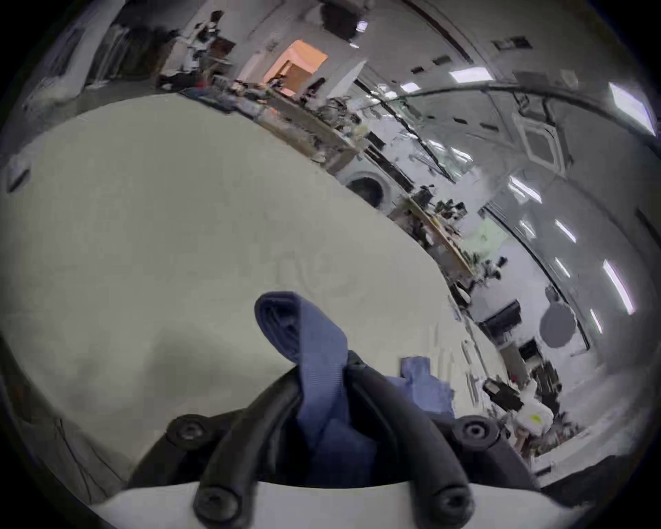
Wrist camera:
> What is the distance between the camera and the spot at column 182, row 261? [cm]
I'd say 23.2 cm.
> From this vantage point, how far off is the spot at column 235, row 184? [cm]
Maybe 40.7 cm.
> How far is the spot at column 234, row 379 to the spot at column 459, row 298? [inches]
~180.9 in
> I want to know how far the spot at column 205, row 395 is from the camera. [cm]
Looks like 16.1 cm.
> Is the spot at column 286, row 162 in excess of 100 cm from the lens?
no
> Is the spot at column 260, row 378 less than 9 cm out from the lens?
no
